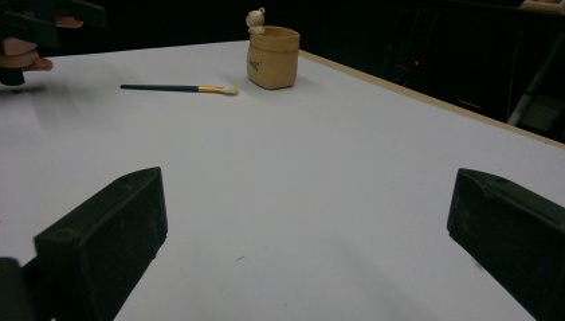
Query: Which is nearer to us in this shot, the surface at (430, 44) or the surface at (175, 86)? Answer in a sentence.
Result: Pretty sure it's the surface at (175, 86).
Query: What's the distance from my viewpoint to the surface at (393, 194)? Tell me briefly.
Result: 254 millimeters or so.
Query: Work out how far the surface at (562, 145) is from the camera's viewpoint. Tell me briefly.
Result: Estimated at 389 millimeters.
